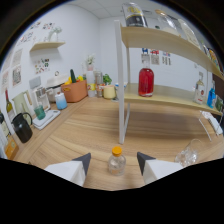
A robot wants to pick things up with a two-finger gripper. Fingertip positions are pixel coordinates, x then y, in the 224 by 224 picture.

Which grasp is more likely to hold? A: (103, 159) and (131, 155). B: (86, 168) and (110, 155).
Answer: A

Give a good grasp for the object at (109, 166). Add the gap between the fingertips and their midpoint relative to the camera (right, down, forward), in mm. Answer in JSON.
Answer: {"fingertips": [[106, 166], [129, 151]], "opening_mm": 58, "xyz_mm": [14, 93, 158]}

